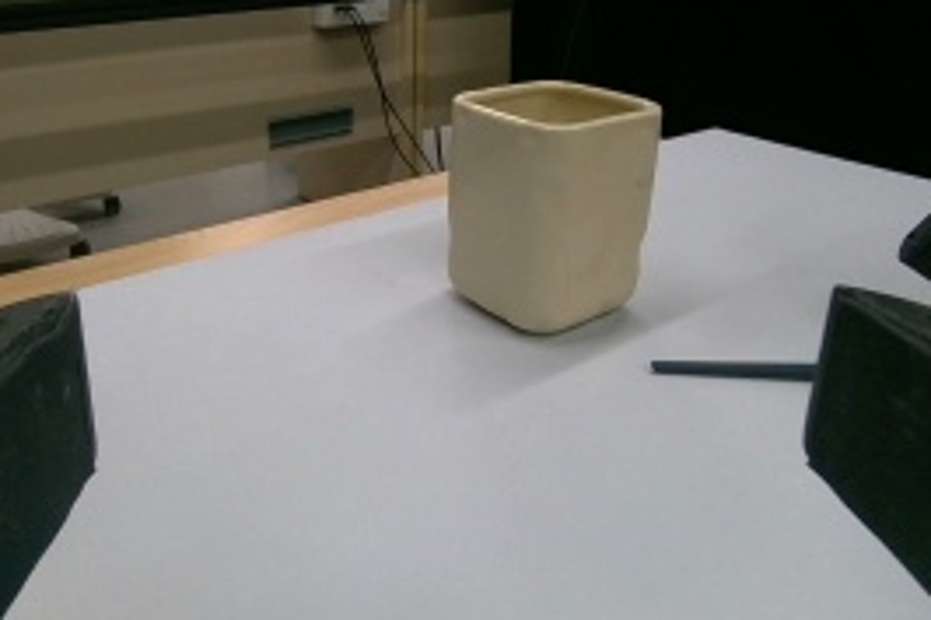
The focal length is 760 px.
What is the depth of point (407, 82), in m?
1.768
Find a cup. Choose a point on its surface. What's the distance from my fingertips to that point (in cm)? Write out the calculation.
Where the fingertips would meet: pixel (433, 323), depth ≈ 11.4 cm
Cup: pixel (554, 141), depth ≈ 32.7 cm
Ahead = object depth − fingertip depth = 32.7 − 11.4 = 21.3 cm
Right of the fingertips ≈ 7.0 cm
Down from the fingertips ≈ -6.4 cm
Total distance = √(ahead² + right² + down²) = √(21.3² + 7.0² + (-6.4)²) = 23.3 cm
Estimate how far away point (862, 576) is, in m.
0.239
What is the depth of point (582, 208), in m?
0.345
